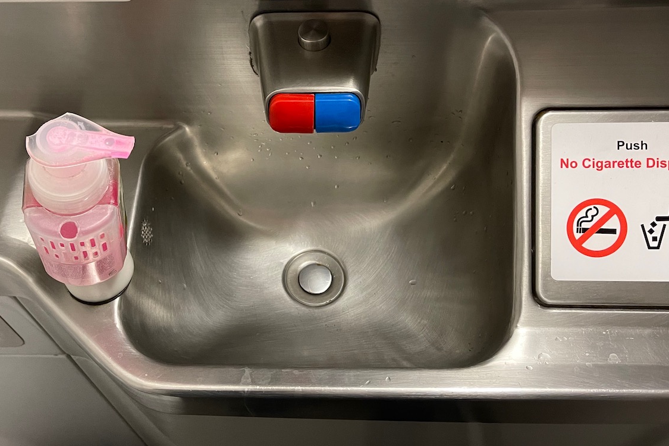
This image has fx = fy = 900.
- Quick check: width of the sink drain stopper at (313, 278) (cm)? Round it. Tell me briefly.
- Approximately 5 cm.
- Tell me how wide the stainless steel sink basin at (345, 210) is. Report lengths in cm. Round it. Tell me briefly.
- Approximately 31 cm.
- Find the depth of the stainless steel sink basin at (345, 210). Report lengths in cm. Round it. Tell me briefly.
- Roughly 70 cm.
- Could you figure out which of the sink drain stopper at (313, 278) and the printed instruction sign at (632, 201) is farther away? Tell me briefly.
- The sink drain stopper is further away.
